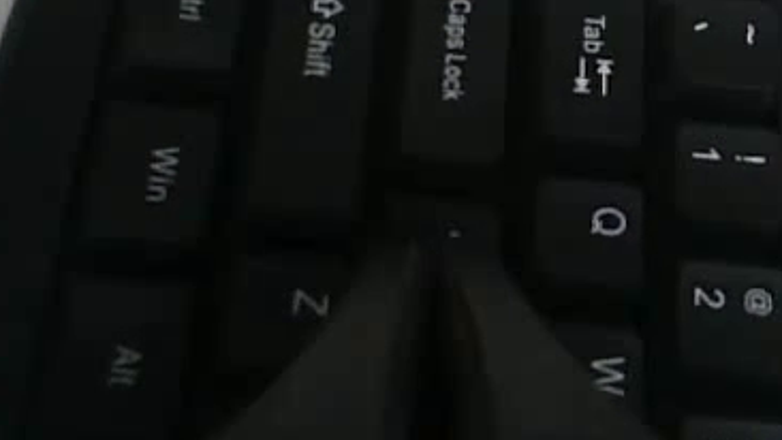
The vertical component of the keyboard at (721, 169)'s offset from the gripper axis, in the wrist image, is 1.3 cm up.
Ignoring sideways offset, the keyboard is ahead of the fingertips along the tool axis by 2.6 cm.
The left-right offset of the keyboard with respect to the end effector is 3.9 cm to the right.
